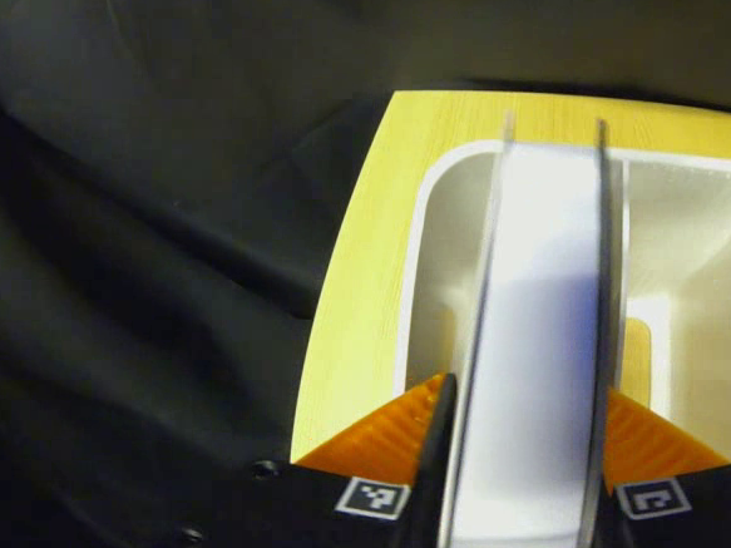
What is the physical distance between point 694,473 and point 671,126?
395 mm

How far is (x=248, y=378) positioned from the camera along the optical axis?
1.879 feet

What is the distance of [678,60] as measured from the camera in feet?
0.70

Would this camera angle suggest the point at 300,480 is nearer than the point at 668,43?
Yes

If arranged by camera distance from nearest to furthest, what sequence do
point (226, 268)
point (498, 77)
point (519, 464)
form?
point (519, 464), point (498, 77), point (226, 268)

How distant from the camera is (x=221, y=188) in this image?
42.3 cm

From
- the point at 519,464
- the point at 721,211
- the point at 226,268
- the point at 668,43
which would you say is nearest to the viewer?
the point at 519,464

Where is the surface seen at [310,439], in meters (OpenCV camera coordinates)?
(-0.056, 0.152, 0.306)

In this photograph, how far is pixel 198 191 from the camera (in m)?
0.42

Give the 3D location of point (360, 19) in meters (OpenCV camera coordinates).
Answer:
(-0.024, -0.234, 0.276)

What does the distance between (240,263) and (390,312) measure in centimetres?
27.8

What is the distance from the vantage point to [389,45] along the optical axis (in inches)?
12.15

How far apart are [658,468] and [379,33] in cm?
37.3

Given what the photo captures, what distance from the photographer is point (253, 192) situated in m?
0.44

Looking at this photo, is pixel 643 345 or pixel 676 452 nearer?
pixel 676 452

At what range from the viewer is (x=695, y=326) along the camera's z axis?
208 millimetres

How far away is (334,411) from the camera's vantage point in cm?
30.7

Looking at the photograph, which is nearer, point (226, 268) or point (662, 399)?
point (662, 399)

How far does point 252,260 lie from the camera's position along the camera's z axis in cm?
51.6

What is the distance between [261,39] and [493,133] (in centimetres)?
23.8

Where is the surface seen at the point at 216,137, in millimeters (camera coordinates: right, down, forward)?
(-159, -140, 362)

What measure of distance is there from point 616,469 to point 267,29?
37.1 centimetres

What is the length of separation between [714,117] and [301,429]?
531 millimetres
